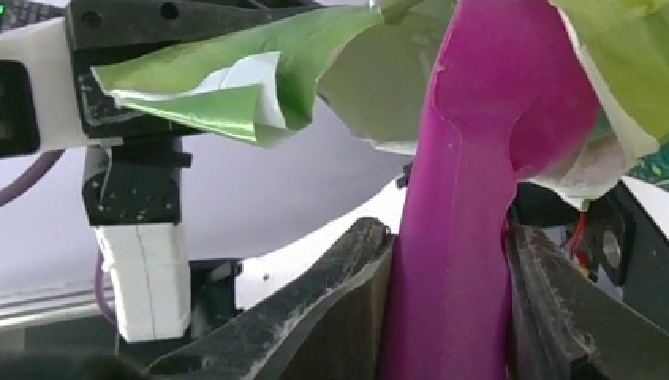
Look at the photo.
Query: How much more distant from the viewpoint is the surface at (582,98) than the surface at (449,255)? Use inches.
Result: 1.8 in
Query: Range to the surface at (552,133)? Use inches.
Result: 6.3 in
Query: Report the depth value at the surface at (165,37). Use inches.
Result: 12.1 in
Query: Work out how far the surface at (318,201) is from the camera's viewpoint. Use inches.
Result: 36.7 in
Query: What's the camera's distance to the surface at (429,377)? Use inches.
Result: 4.1 in
